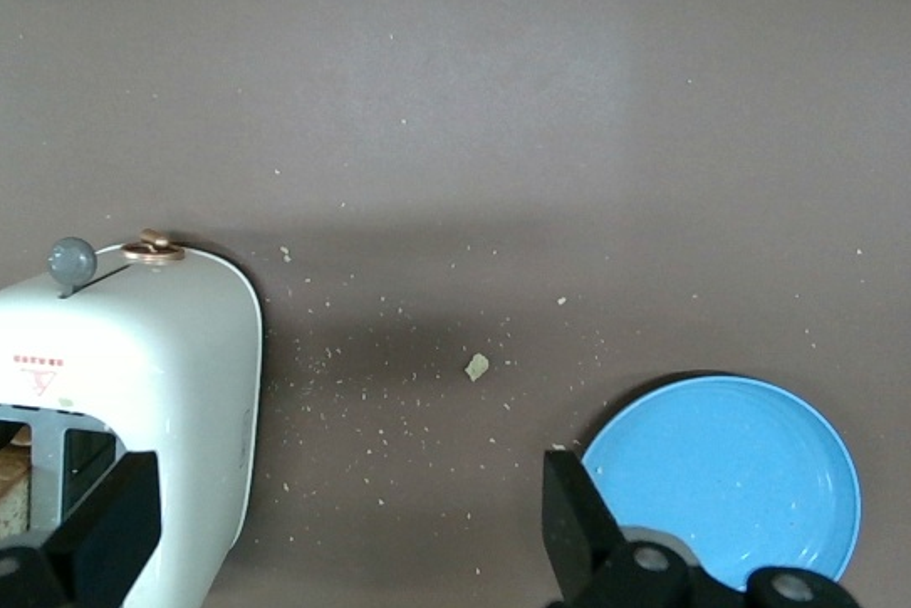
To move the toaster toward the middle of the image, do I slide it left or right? Right.
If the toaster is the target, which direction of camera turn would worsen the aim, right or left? Right.
